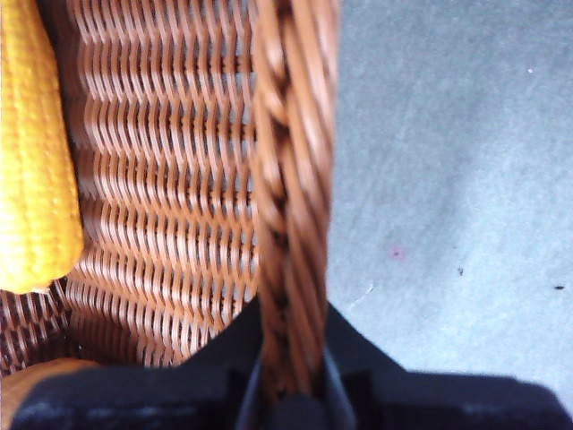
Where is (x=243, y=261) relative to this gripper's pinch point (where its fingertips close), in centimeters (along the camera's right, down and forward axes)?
(-2.2, -0.9, 4.8)

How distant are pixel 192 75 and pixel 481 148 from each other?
0.155 m

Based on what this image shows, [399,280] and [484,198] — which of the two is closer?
[484,198]

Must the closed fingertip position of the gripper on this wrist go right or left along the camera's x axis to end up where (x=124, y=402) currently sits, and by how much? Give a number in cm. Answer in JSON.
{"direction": "left", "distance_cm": 2.3}

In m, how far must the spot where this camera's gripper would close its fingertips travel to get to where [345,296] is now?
0.137

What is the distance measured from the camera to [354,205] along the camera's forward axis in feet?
0.783

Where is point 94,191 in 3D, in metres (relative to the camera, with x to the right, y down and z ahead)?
(-0.097, -0.011, 0.198)

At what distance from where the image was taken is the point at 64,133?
19.9cm

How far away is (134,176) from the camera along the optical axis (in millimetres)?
187

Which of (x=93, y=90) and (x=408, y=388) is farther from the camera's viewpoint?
(x=93, y=90)

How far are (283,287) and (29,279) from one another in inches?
6.27

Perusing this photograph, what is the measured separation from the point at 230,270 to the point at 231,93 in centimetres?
7.4

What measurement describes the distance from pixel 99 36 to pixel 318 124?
0.155 metres

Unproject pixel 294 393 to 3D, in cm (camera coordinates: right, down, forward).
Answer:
(0.0, 3.8, 8.5)

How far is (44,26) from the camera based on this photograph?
7.64 inches

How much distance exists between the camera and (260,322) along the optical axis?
0.320ft

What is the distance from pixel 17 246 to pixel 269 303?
0.501ft

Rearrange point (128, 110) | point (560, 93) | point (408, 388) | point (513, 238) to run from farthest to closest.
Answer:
1. point (513, 238)
2. point (560, 93)
3. point (128, 110)
4. point (408, 388)

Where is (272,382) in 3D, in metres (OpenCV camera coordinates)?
(-0.005, 0.037, 0.089)

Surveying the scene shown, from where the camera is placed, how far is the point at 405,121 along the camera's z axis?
22.2 cm

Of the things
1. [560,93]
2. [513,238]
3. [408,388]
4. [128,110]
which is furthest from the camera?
[513,238]

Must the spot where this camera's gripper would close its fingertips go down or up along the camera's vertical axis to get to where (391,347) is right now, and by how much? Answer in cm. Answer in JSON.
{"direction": "down", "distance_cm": 5.6}

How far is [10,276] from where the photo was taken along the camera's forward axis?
183 millimetres

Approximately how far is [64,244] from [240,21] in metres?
0.133

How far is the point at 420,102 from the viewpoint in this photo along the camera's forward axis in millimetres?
219

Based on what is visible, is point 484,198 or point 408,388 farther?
point 484,198

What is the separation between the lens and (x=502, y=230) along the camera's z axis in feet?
0.755
